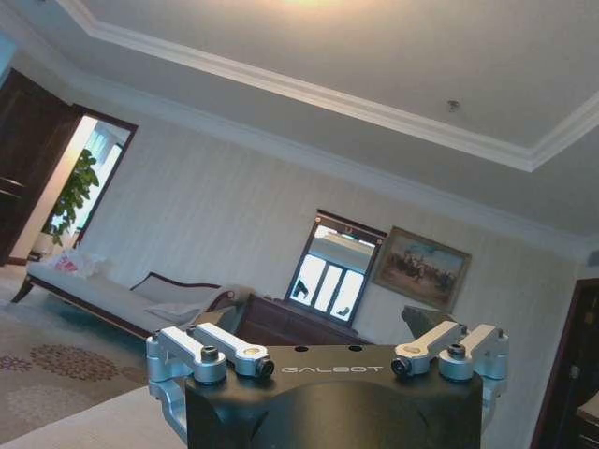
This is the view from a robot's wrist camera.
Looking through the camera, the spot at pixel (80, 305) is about 121.5 in away.
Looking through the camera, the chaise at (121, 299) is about 122.7 in away.
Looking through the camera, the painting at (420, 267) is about 140.6 in away.
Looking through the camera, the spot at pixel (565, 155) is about 93.6 in away.
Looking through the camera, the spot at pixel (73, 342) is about 112.2 in away.
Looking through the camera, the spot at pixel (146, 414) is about 52.0 in away.
